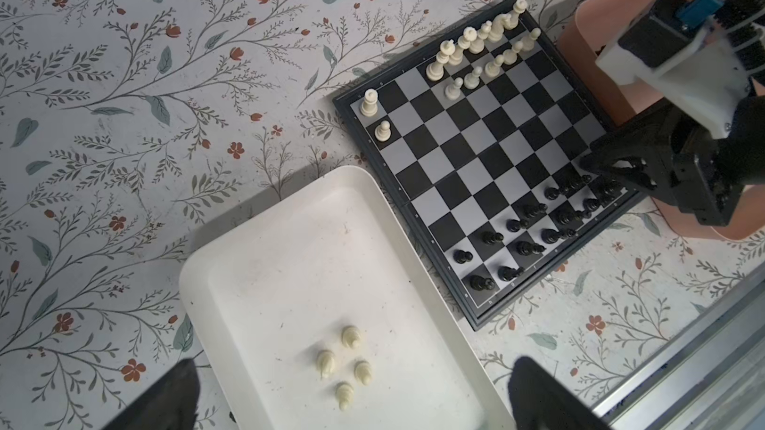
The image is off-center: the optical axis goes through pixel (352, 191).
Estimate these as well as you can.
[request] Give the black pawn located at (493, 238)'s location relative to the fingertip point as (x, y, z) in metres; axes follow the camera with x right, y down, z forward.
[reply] [0.128, -0.014, 0.196]
